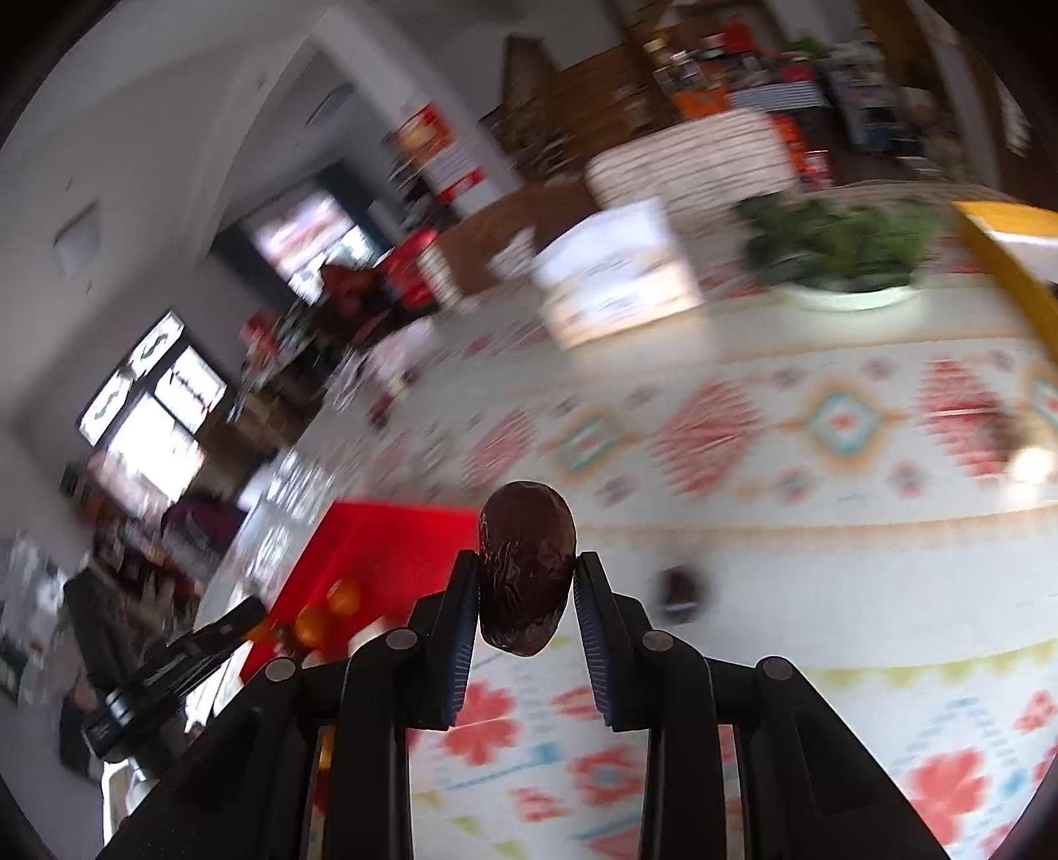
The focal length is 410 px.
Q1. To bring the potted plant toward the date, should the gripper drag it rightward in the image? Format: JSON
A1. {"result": "no"}

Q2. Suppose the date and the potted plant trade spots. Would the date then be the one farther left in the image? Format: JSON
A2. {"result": "no"}

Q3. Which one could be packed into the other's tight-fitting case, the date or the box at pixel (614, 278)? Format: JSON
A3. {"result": "the date"}

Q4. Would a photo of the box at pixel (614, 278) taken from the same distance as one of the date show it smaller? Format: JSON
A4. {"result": "no"}

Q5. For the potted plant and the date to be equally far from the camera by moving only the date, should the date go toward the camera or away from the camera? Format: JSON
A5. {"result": "away from the camera"}

